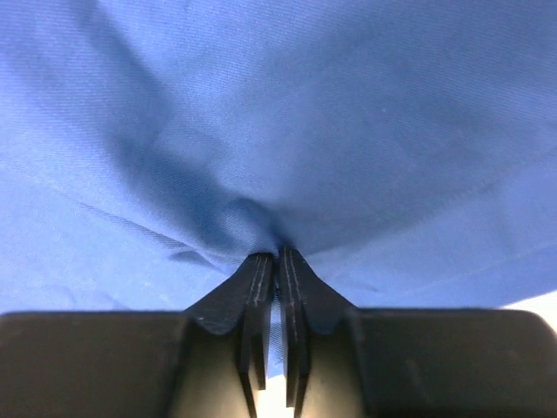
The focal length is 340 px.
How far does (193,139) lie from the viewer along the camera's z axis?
0.12 metres

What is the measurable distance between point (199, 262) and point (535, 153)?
135 millimetres

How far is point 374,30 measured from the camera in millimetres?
91

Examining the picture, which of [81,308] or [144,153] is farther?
[81,308]

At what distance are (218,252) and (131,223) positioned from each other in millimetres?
39

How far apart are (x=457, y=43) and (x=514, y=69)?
0.02 m

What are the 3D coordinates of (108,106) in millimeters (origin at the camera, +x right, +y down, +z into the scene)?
(-54, -32, 109)

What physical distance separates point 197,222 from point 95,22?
0.237 ft

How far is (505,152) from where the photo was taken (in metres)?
0.11

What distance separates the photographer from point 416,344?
1.22 inches

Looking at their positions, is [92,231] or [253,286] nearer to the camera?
[253,286]

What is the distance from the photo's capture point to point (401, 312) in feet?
0.11

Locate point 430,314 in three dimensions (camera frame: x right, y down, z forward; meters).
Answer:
(0.015, 0.010, 0.033)

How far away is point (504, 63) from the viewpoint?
96mm

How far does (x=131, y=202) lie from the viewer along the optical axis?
12.8 cm

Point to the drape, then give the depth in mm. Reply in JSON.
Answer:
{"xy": [278, 131], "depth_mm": 111}

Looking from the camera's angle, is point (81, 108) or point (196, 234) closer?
point (81, 108)

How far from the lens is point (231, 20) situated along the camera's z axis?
0.09m
